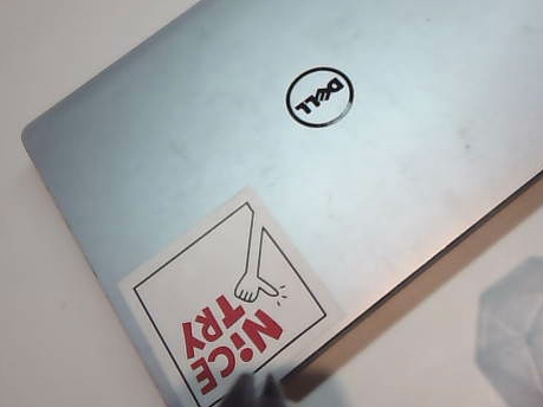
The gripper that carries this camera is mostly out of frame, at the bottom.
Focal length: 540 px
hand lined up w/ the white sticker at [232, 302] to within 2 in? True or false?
False.

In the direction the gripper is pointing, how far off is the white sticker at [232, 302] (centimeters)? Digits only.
14.8

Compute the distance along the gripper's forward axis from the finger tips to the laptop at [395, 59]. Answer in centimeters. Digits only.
24.4

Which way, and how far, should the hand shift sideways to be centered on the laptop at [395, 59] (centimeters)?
5.7 right

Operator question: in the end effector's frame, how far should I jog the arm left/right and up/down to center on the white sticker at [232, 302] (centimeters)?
3.3 left and 11.2 down

